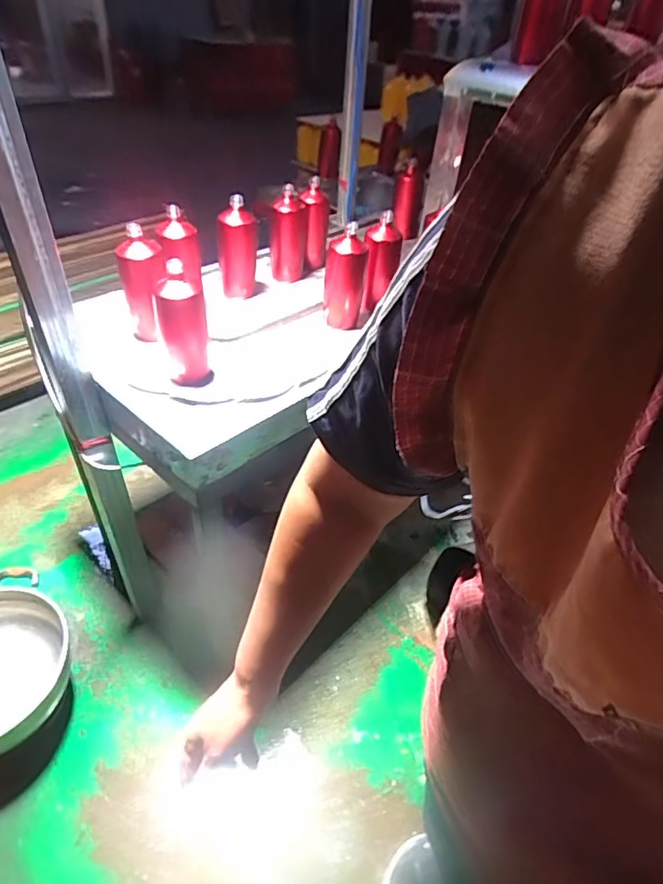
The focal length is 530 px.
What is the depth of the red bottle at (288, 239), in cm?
126.9
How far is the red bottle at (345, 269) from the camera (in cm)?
108.2
